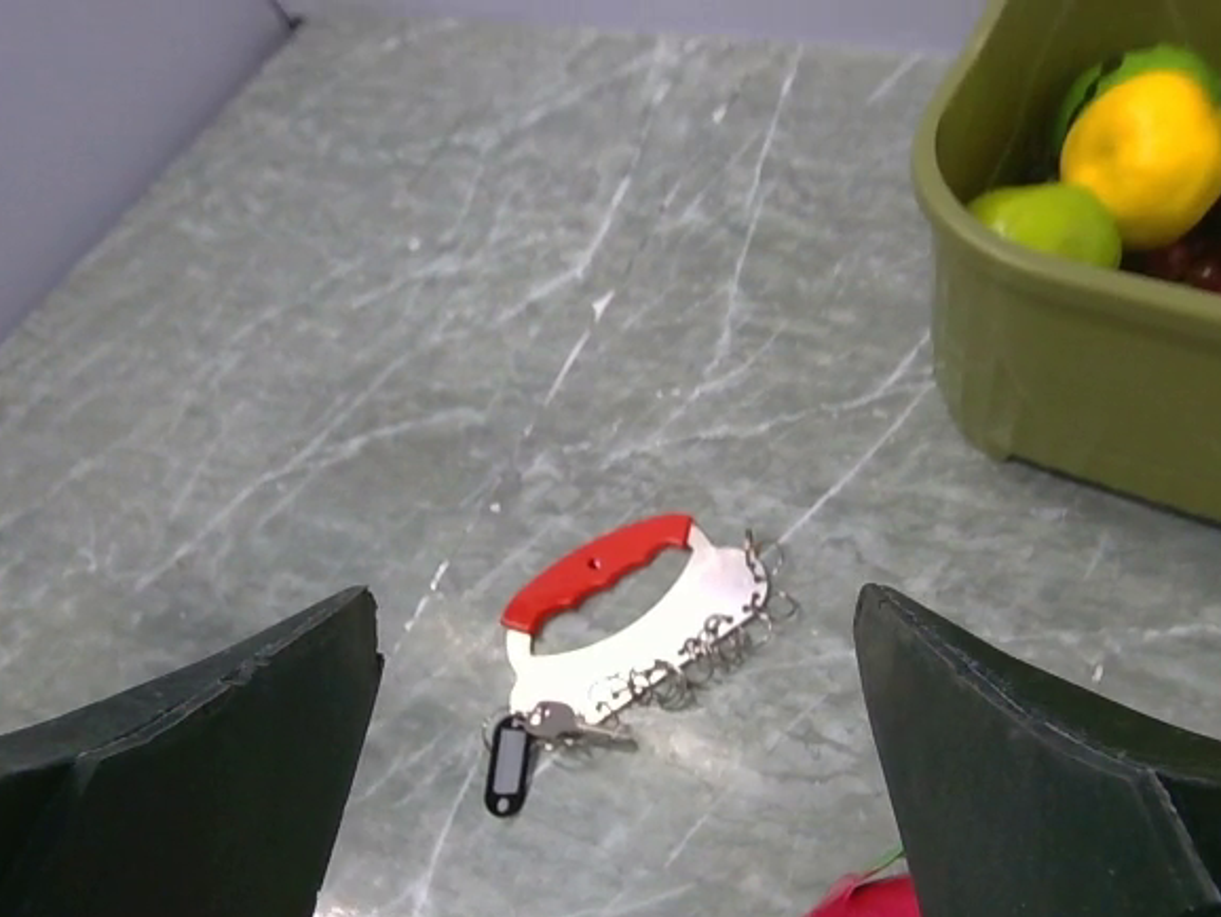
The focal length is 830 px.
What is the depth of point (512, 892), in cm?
38.9
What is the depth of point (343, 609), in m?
0.133
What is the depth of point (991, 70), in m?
0.370
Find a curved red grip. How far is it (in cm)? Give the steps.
Position in the image: (592, 569)
Endpoints: (504, 622), (684, 516)
Size in pixels = sqrt((684 - 504)^2 + (622 - 516)^2) = 209 px
Physical size ≈ 11.4 cm
Depth = focal length * physical size / size in pixels = 830 * 11.4 / 209 = 45.3 cm
